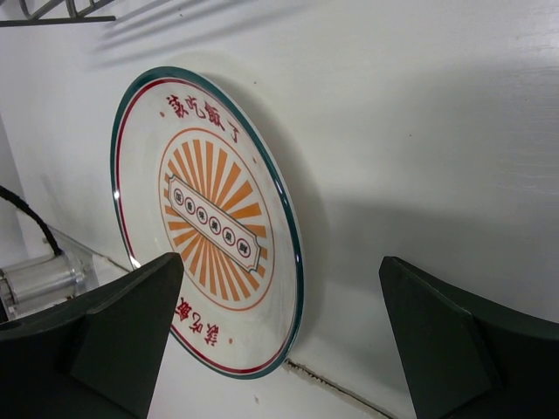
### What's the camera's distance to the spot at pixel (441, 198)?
12.7 centimeters

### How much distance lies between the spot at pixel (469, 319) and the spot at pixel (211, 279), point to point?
19.2 centimeters

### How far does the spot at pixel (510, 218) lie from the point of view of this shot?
11.3 centimeters

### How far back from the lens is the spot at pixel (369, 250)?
15.3 centimeters

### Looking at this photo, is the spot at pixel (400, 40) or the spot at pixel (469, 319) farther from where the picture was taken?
The spot at pixel (400, 40)

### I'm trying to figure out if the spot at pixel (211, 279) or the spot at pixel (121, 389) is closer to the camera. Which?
The spot at pixel (121, 389)

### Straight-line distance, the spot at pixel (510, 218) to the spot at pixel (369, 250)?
5.7 centimeters

